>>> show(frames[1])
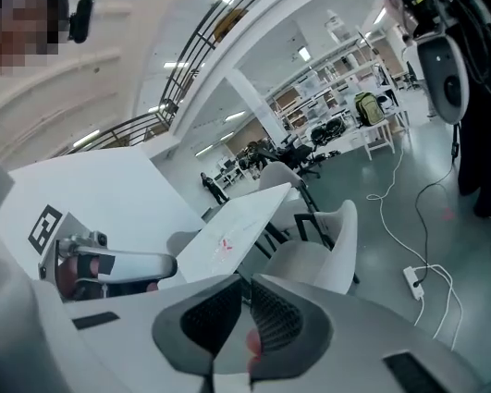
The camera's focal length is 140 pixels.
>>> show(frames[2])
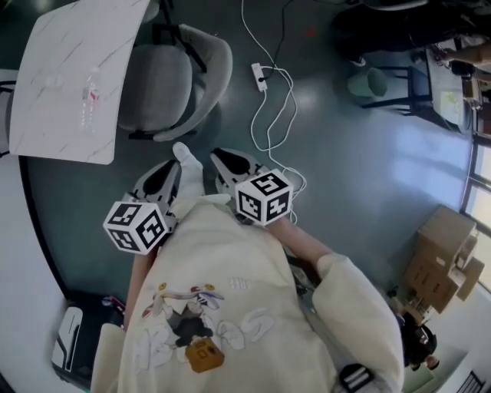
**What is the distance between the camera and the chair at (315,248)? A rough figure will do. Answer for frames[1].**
~0.7 m.

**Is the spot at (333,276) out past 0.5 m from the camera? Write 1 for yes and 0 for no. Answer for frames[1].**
0

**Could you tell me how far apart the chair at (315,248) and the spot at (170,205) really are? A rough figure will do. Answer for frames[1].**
~1.8 m.

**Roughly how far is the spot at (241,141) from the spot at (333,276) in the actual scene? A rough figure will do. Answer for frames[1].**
~6.2 m.

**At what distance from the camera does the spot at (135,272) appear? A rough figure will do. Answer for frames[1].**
~0.1 m.

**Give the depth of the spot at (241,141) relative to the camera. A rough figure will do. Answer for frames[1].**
~5.9 m.

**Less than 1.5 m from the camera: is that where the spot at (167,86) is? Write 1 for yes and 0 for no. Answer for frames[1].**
0

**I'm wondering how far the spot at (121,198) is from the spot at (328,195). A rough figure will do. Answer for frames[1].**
~2.6 m.

